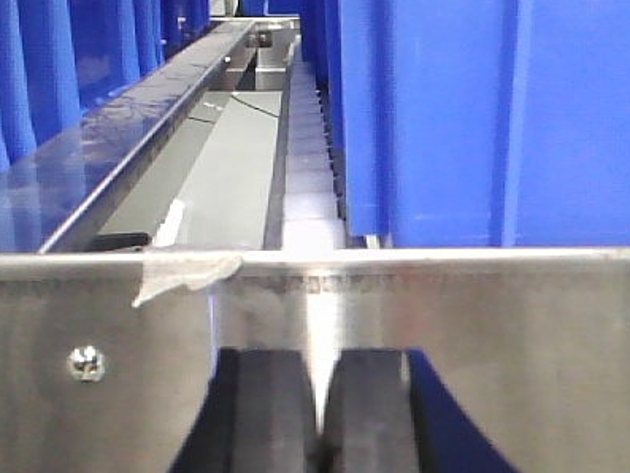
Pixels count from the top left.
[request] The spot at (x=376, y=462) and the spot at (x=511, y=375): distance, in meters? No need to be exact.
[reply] 0.13m
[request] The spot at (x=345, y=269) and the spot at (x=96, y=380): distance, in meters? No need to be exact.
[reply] 0.07m
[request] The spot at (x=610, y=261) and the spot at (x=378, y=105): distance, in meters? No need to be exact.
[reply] 0.07m
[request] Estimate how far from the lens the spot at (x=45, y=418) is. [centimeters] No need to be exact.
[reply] 20cm
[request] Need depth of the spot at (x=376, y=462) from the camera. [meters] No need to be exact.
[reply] 0.09m
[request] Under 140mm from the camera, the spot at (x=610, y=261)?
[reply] no
